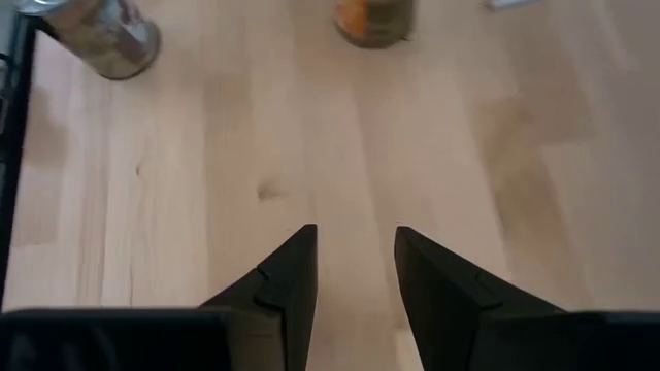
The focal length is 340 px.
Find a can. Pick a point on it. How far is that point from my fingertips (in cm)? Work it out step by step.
Where the fingertips would meet: at (360, 242), depth ≈ 10.9 cm
Can: at (374, 21), depth ≈ 27.6 cm
Ahead = object depth - fingertip depth = 27.6 - 10.9 = 16.7 cm
Right of the fingertips ≈ 2.8 cm
Down from the fingertips ≈ -15.4 cm
Total distance = √(ahead² + right² + down²) = √(16.7² + 2.8² + (-15.4)²) = 22.9 cm
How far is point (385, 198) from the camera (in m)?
0.271
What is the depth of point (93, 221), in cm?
29.5
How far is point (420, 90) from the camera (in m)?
0.293
